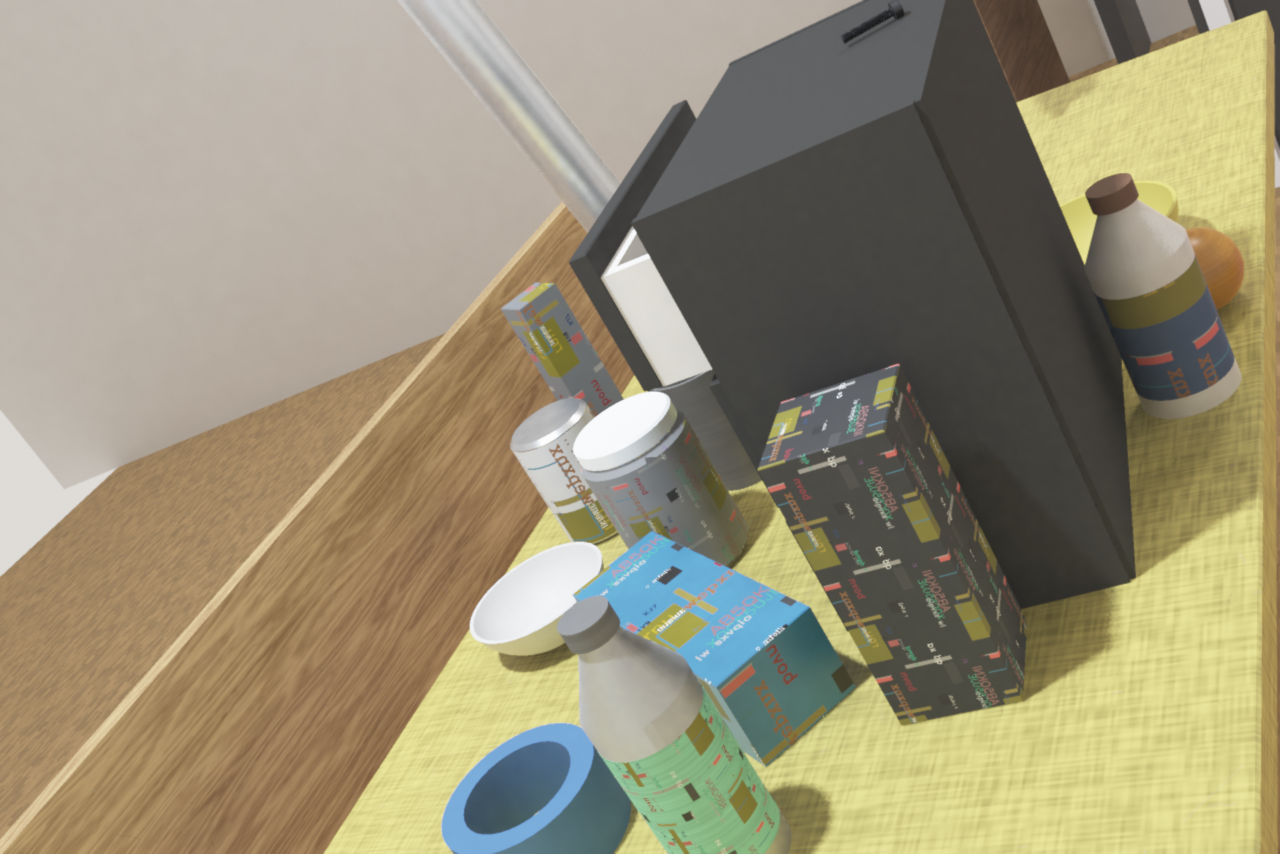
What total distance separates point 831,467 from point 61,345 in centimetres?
541.4

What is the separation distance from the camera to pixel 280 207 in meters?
4.954

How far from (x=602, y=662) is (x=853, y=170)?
11.15 inches

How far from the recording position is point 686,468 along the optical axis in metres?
1.021

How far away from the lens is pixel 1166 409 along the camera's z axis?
3.043 feet

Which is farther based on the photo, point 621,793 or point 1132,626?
point 621,793

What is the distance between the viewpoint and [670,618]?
899 millimetres

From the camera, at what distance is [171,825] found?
109.9 cm

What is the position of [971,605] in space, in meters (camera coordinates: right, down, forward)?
(0.177, 0.095, 0.747)

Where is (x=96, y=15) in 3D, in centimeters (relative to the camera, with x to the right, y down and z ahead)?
(-183.5, -139.0, 472.8)

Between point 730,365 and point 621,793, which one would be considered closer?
point 730,365

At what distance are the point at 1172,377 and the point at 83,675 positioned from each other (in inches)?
143.98

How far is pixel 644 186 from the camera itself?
2.946ft

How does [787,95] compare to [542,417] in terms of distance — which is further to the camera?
[542,417]

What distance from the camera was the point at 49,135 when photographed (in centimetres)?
503.9

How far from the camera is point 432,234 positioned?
4856mm

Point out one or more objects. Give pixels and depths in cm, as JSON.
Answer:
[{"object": "can", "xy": [562, 469], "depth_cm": 116.1}]

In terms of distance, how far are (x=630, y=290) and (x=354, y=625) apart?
62.4 cm
